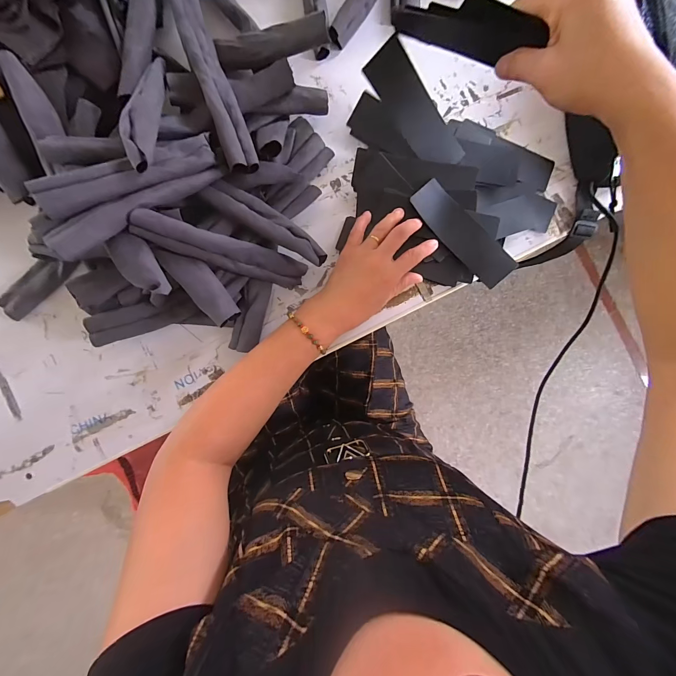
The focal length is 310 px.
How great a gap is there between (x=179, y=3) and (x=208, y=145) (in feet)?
0.65

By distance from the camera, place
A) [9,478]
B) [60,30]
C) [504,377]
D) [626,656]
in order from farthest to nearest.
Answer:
[504,377] > [9,478] > [60,30] > [626,656]

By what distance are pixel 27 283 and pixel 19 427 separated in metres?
0.18

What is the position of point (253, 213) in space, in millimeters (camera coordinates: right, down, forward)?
(-95, -141, 354)

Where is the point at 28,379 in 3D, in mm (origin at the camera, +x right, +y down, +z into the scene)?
(-394, 53, 399)

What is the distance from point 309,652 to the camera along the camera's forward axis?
17.6cm

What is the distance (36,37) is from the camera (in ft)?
1.16

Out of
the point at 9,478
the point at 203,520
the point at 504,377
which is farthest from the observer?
the point at 504,377

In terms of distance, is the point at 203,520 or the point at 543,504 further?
the point at 543,504

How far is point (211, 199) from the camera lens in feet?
1.17

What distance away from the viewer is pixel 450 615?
0.606 ft

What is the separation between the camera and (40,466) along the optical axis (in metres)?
0.40

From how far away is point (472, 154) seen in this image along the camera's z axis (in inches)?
15.36

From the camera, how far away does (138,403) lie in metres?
0.40

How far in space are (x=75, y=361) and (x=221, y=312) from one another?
232 mm

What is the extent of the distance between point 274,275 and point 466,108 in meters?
0.34

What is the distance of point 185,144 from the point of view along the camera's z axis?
337mm

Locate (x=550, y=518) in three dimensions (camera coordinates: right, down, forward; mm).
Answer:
(819, 697, 1209)

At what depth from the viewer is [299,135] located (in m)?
0.38

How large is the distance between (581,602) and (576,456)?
4.117ft

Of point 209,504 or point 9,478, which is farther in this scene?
point 9,478

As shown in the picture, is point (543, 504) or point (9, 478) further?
point (543, 504)

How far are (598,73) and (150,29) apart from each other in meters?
0.48
